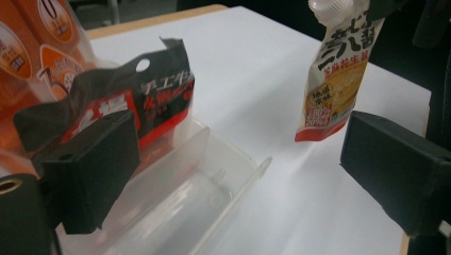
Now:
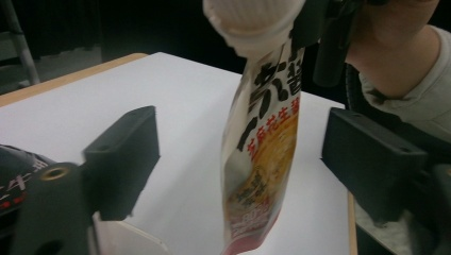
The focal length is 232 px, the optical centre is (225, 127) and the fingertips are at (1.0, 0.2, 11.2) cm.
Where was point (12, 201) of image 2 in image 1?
[172, 90]
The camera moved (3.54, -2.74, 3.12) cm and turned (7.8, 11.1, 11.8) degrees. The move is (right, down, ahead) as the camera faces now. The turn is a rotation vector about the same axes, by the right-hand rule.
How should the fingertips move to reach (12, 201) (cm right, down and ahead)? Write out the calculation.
In image 1: (172, 90)
Lens distortion: small
Corrected for the turn = (172, 90) rotated by (-7.8, -11.1, -11.8) degrees = (119, 137)
Shift in x = 119 - 12 = 107 px
Pixels from centre = 119 - 225 = -106 px
Depth = (focal length * move right - pixels from centre * move ahead) / shift = (232 * 3.54 - (-106) * 3.12) / 107 = (821.28 - (-330.72)) / 107 = 1152 / 107 = 10.8 cm
Right of the camera = (x - centre x) * depth / focal length = (12 - 225) * 10.8 / 232 = -9.9 cm
Down from the camera = (y - centre y) * depth / focal length = (201 - 127) * 10.8 / 232 = 3.4 cm
Offset = (right, down, depth) - fingertips = (-9.9, 3.4, 10.8) - (1.0, 0.2, 11.2) = (-10.9, 3.2, -0.4) cm
If I closed now, would that point be between the fingertips? no
